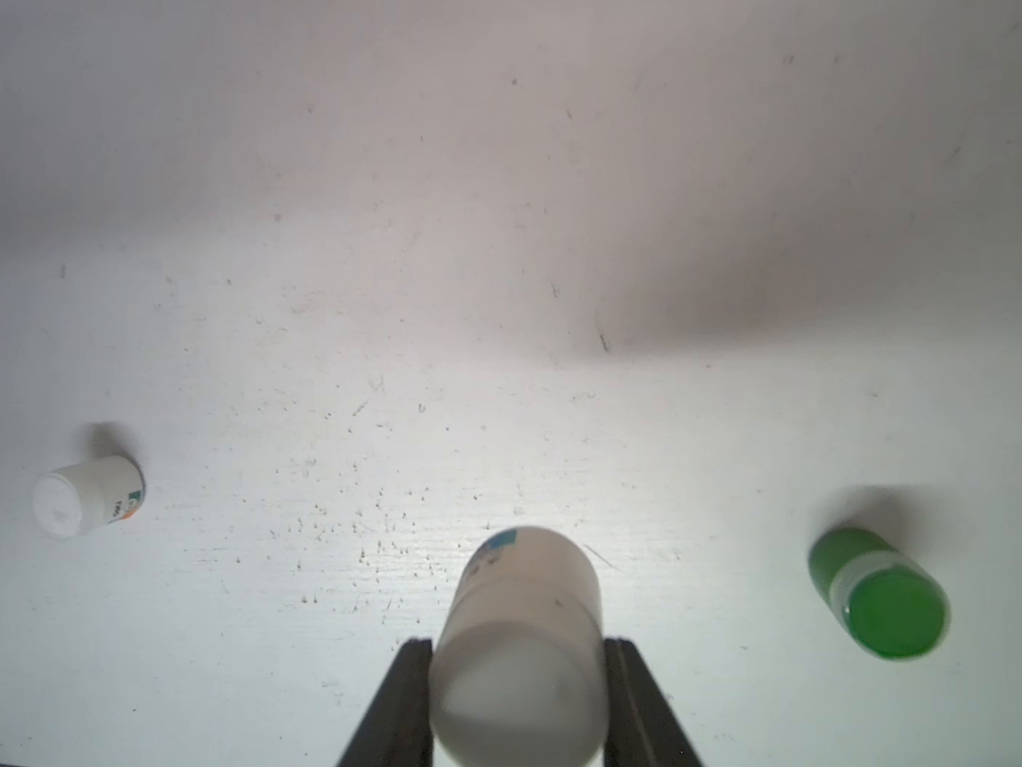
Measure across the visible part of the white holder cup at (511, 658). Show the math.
Real size ≈ 2.8 cm
Opposite edges: (432, 661), (603, 655)
Size in the image = √((603 - 432)² + (661 - 655)²) = 171 px
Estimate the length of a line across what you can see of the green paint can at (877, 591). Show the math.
Real size ≈ 3.1 cm
Opposite edges: (845, 627), (909, 558)
Size in the image = √((909 - 845)² + (627 - 558)²) = 94 px
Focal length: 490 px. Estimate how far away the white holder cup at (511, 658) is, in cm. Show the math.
Depth = focal length · real size / size in the image = 490 · 2.8 / 171 = 8.0 cm
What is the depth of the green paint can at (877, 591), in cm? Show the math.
Depth = focal length · real size / size in the image = 490 · 3.1 / 94 = 16.2 cm
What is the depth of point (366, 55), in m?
0.224
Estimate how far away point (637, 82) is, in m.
0.202
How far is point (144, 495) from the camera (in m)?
0.274
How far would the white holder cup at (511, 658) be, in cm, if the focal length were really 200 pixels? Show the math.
Depth = focal length · real size / size in the image = 200 · 2.8 / 171 = 3.3 cm
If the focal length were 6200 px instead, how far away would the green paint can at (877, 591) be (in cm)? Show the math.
Depth = focal length · real size / size in the image = 6200 · 3.1 / 94 = 204.5 cm
